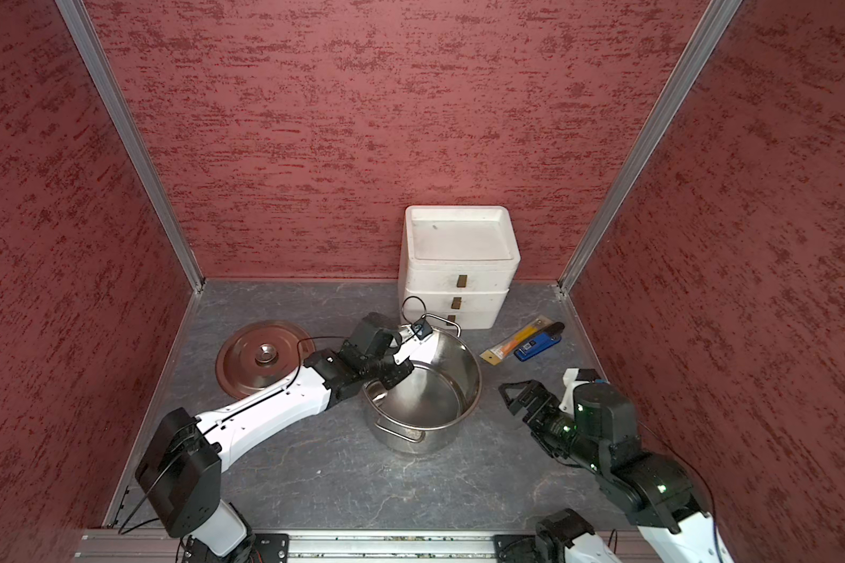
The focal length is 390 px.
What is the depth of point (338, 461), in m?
0.873
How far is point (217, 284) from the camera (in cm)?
122.4
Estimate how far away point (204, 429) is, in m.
0.453
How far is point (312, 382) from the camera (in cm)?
55.2
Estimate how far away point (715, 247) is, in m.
0.745
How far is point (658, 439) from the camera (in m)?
0.883
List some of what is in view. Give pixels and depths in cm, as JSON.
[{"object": "blue stapler", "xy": [552, 334], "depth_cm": 106.2}]
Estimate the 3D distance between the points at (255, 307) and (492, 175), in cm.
75.8
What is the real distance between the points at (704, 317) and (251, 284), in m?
1.140
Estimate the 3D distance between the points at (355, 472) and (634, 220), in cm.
91.9
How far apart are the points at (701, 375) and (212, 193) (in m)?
1.199
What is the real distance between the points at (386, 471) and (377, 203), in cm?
67.7
